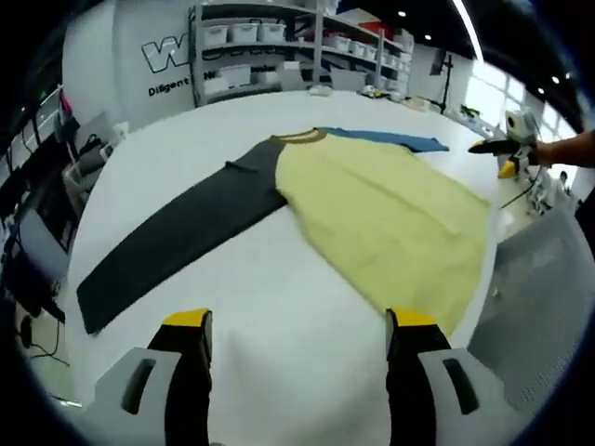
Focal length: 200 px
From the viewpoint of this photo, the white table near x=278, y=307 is 15 cm away.
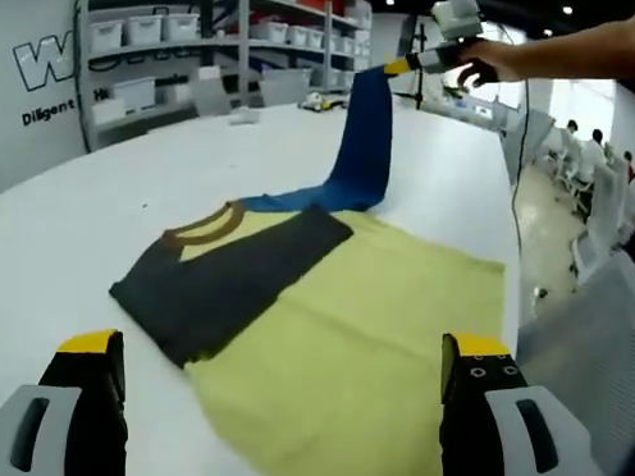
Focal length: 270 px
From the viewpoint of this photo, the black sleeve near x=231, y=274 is 30 cm away.
